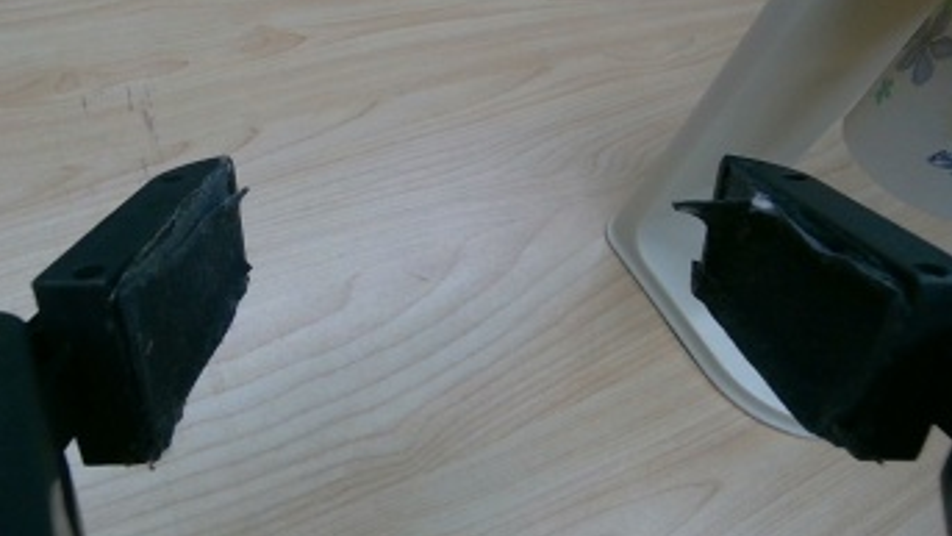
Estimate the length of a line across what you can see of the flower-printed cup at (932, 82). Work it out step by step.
Actual size: about 6.2 cm
Edges: (932, 12), (932, 212)
Apparent size = 212 - 12 = 200 px
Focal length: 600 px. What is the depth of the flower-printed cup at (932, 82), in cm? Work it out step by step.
Depth = focal length * actual size / apparent size = 600 * 6.2 / 200 = 18.6 cm
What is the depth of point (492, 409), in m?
0.235
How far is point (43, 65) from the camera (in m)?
0.304
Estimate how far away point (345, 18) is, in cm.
36.6
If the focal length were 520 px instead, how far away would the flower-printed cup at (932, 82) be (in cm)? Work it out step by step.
Depth = focal length * actual size / apparent size = 520 * 6.2 / 200 = 16.1 cm
